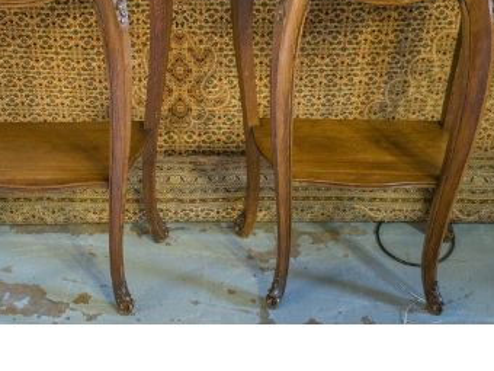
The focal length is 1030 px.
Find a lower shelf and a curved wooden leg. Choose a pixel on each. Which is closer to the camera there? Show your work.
Lower shelf: at (362, 152), depth ≈ 229.4 cm
Curved wooden leg: at (465, 114), depth ≈ 205.9 cm
Depths: 205.9 < 229.4
Closer: curved wooden leg
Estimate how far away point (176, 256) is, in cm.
245.7
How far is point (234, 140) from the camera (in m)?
2.617
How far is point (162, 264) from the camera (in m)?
2.433
